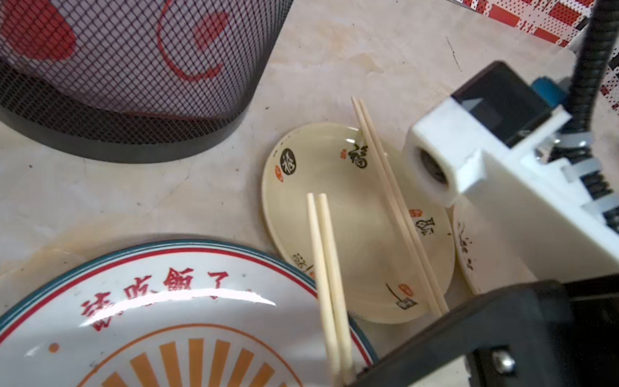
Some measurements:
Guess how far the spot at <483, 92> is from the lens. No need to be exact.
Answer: 14 cm or so.
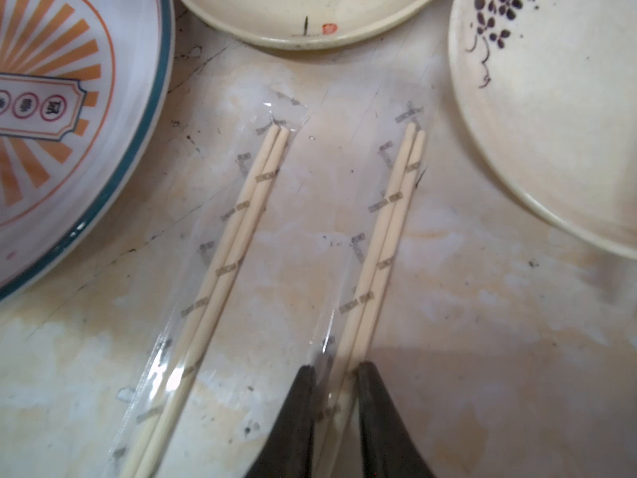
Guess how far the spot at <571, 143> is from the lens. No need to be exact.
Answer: 10 cm or so.
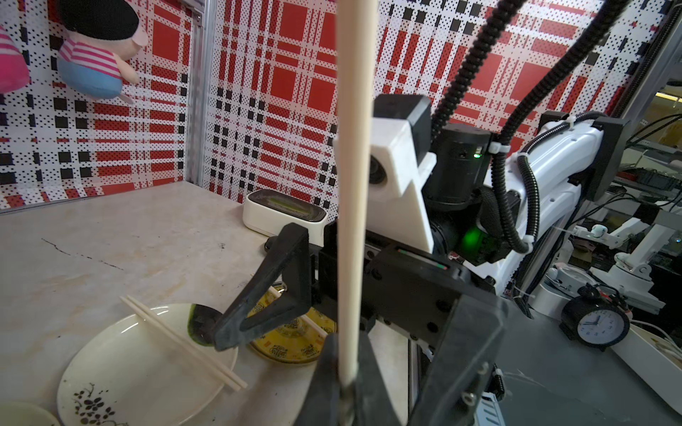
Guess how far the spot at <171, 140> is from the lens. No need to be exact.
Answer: 68 cm or so.
